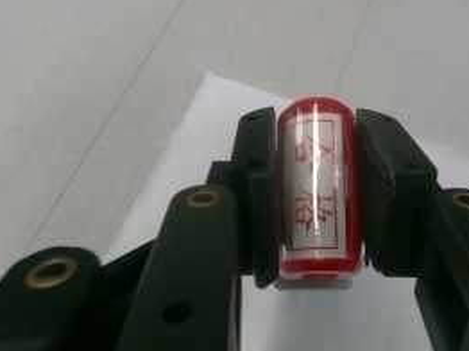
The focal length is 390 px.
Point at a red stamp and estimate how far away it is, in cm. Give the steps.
Position in the image: (315, 194)
Opposite edges: (317, 97), (320, 281)
Size in the image = sqrt((320 - 317)^2 + (281 - 97)^2) = 184 px
Actual size ≈ 5.0 cm
Depth = focal length * actual size / size in the image = 390 * 5.0 / 184 = 10.6 cm
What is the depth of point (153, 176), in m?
0.165
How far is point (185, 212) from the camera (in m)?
0.075
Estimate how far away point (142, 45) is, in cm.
19.1
